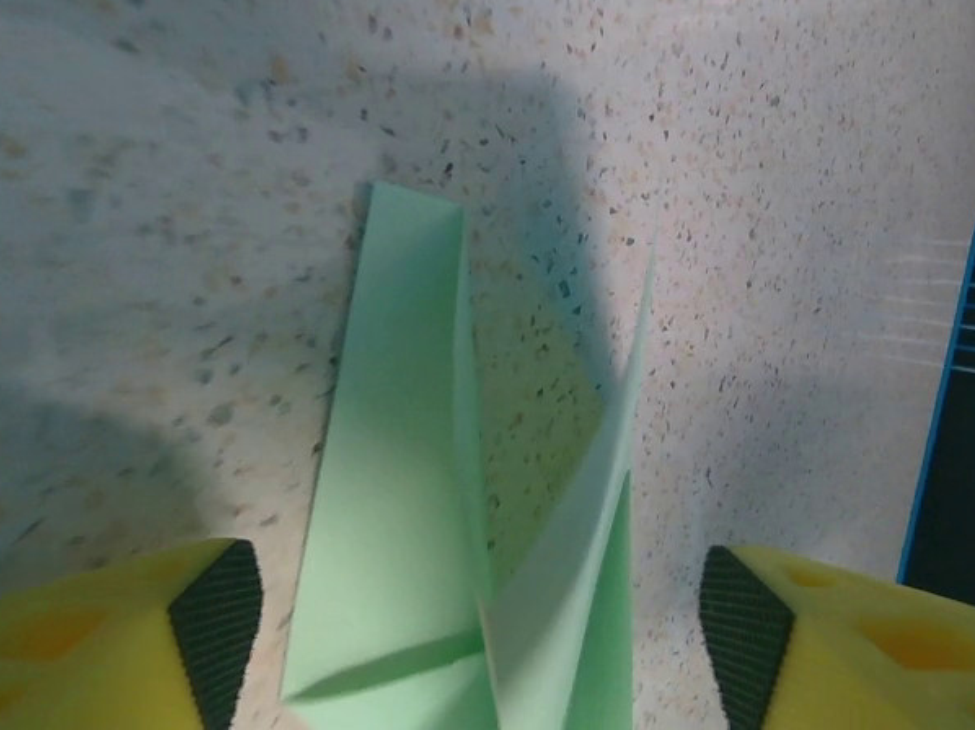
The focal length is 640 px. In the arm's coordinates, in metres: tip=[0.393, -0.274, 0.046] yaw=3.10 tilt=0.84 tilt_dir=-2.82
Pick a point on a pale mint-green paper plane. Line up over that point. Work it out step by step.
Pale mint-green paper plane: pixel (408, 641)
Spot straight below the gripper: (346, 496)
Offset right in the picture ≈ 0.014 m
Offset up in the picture ≈ -0.038 m
Picture right, in the arm's axes = (cos(yaw), sin(yaw)) = (cos(3.10), sin(3.10)) = (-0.999, 0.042)
Picture up, in the arm's axes = (-sin(yaw), cos(yaw)) = (-0.042, -0.999)
Move = offset right × picture right + offset up × picture up = 0.014 × (-0.999, 0.042) + (-0.038) × (-0.042, -0.999) = (-0.012, 0.039) m
Target = tip + move = (0.393, -0.274) + (-0.012, 0.039) = (0.381, -0.235) m
Distance to move = √((-0.012)² + 0.039²) = 0.041 m
Lined up before the move (within 0.02 m)? 0.041 ≥ 0.02, so no
